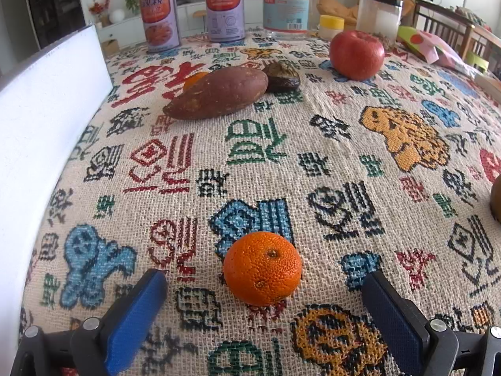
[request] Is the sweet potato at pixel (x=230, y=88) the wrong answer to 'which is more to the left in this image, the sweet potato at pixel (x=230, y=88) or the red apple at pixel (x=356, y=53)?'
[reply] no
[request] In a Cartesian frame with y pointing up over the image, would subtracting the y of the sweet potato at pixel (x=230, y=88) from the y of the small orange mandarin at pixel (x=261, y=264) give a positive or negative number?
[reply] negative
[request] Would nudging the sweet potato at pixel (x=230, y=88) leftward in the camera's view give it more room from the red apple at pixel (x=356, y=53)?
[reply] yes
